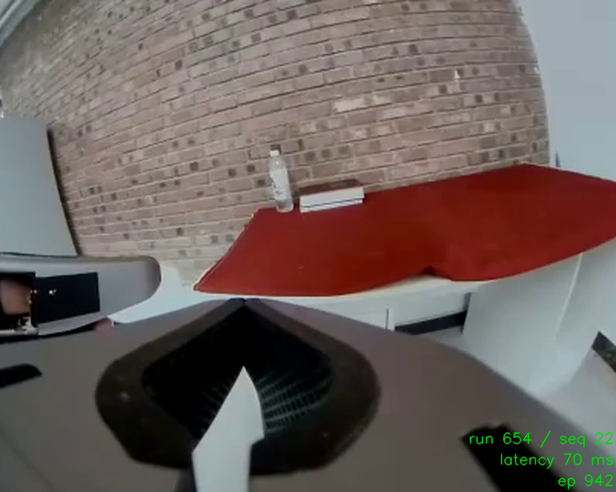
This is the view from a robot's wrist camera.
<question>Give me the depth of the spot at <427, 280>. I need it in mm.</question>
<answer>372 mm</answer>
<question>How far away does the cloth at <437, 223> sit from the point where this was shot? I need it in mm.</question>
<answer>530 mm</answer>
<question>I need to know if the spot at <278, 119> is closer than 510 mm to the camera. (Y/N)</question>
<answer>N</answer>
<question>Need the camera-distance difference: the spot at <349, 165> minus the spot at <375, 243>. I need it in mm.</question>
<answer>397 mm</answer>
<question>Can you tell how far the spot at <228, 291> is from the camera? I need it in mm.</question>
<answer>399 mm</answer>
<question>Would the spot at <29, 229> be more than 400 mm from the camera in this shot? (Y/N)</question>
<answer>Y</answer>
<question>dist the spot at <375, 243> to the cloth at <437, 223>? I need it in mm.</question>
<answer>162 mm</answer>
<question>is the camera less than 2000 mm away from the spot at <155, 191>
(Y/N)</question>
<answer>Y</answer>
